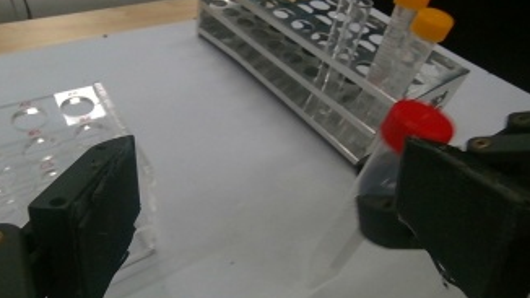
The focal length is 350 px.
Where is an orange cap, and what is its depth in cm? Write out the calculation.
Position in the image: (433, 21)
Endpoints: (417, 16), (447, 32)
Size in pixels = √((447 − 417)² + (32 − 16)²) = 34 px
Real size ≈ 1.9 cm
Depth = focal length × real size / size in pixels = 350 × 1.9 / 34 = 19.6 cm
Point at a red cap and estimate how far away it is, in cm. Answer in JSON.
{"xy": [413, 119], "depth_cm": 10.0}
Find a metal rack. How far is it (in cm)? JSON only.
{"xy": [267, 12], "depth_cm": 30.5}
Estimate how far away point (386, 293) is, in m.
0.216
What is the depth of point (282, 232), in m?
0.238
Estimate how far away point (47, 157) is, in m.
0.164
